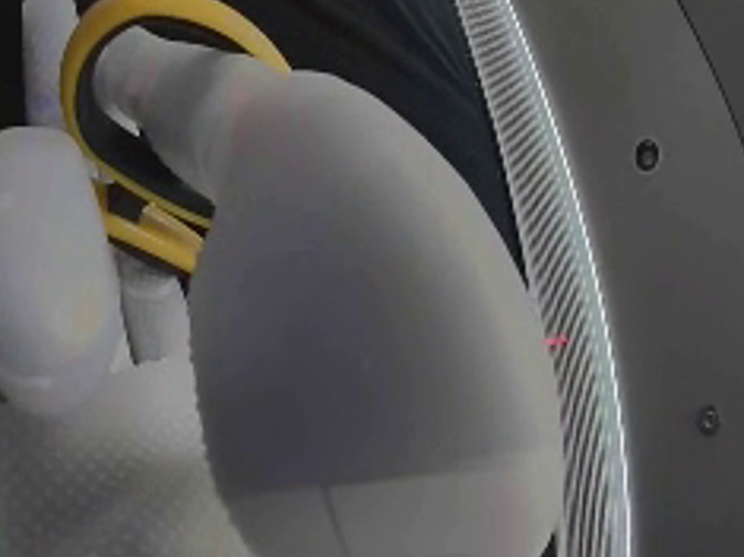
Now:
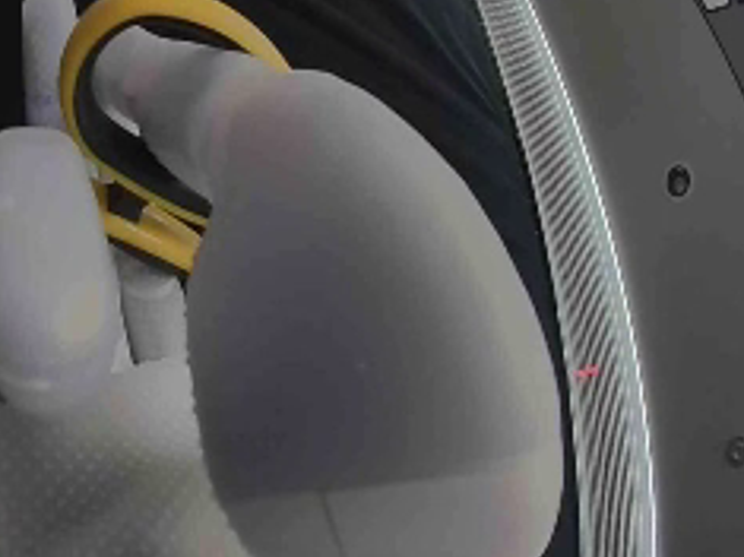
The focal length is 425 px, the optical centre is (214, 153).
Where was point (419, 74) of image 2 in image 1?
[388, 49]
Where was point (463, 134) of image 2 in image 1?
[433, 109]
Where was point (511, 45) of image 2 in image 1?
[481, 22]
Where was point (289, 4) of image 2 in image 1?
out of view
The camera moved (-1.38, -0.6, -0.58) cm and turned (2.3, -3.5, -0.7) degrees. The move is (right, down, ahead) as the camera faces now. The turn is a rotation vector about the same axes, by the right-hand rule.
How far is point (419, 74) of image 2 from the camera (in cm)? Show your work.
In image 1: (388, 49)
Lens distortion: too large to triangulate
Depth ≈ 119.4 cm
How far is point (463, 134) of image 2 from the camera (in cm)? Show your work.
In image 1: (433, 109)
Lens distortion: too large to triangulate
Depth ≈ 119.5 cm
